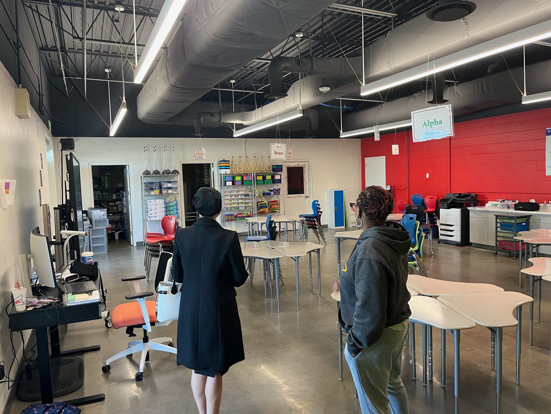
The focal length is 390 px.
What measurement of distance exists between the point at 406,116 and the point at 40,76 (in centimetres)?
780

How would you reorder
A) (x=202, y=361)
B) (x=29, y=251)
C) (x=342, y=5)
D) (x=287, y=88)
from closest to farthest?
(x=202, y=361) → (x=29, y=251) → (x=342, y=5) → (x=287, y=88)

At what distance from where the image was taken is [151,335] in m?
4.22

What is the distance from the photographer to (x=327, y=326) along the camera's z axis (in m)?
4.33

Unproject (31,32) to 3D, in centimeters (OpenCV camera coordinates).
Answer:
(-372, -265, 587)

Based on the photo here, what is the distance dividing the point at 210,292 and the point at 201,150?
844 centimetres

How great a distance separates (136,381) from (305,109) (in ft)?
31.0

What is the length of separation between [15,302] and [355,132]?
9.57 metres

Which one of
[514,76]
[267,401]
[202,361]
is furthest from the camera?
[514,76]

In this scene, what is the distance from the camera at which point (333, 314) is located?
4.73 metres

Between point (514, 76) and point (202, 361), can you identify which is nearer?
point (202, 361)

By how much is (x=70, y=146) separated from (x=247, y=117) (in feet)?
14.3

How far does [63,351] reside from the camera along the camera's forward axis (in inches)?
154

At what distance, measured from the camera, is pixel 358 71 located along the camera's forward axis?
261 inches

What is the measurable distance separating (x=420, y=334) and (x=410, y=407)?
1400 mm

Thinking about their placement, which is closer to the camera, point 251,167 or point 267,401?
point 267,401

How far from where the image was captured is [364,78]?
6.34 meters

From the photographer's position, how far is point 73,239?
529 centimetres

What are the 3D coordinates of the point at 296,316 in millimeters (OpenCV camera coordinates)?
(259, 1333, 4680)

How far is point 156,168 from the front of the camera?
10.8m

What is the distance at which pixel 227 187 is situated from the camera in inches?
459

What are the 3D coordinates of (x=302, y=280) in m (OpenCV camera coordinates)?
(0.45, 1.22, 6.46)

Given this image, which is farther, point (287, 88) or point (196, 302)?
point (287, 88)
